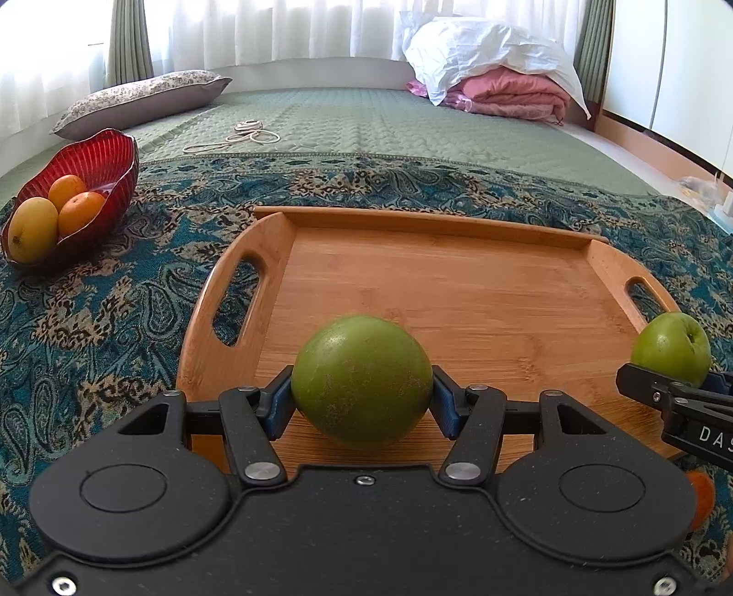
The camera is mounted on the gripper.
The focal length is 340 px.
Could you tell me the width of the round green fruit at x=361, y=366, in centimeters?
The round green fruit at x=361, y=366: about 5.1 centimeters.
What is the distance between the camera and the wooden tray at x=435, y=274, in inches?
It's 10.4 inches away.
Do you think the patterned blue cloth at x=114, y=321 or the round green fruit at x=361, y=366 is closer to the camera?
I'd say the round green fruit.
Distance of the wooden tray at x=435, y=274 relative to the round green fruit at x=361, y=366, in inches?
Somewhere around 6.5 inches.
